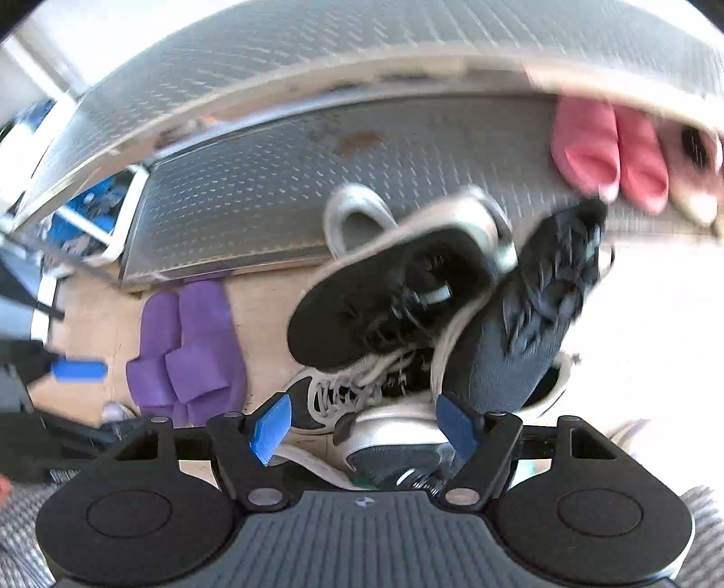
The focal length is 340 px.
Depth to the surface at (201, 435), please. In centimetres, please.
7.7 cm
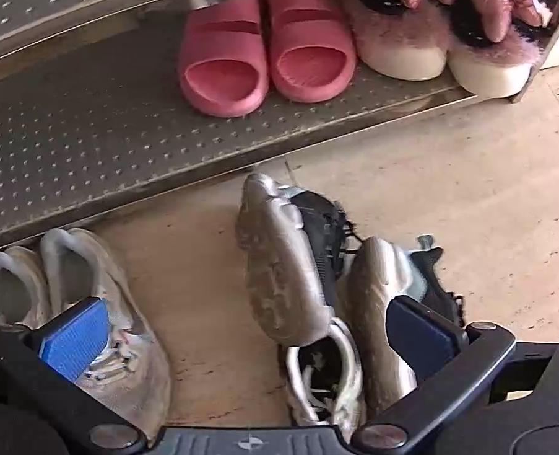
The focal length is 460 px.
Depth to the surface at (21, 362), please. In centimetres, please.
7.2 cm
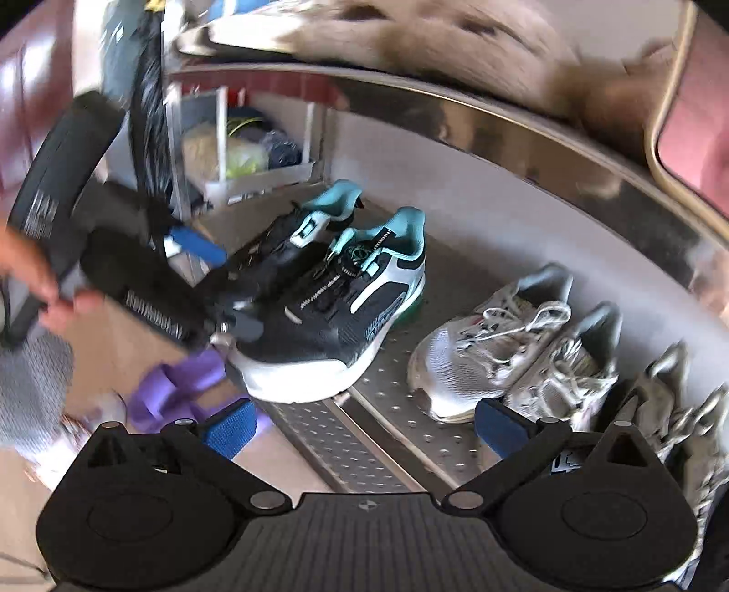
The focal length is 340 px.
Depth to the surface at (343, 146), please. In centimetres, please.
59.9 cm
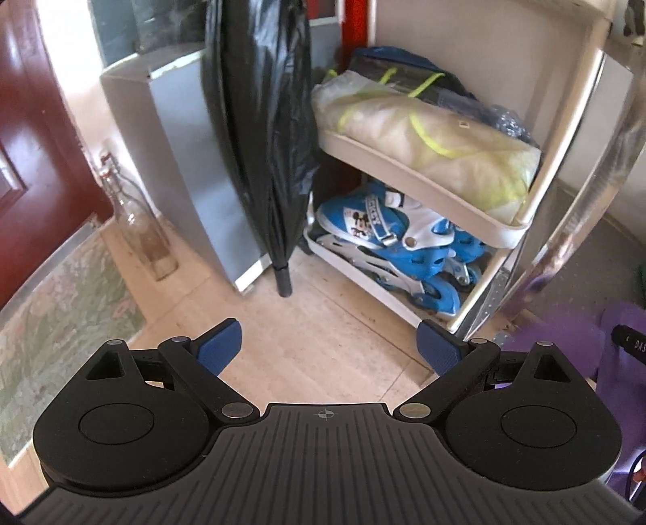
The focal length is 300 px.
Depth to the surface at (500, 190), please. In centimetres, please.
26.7 cm
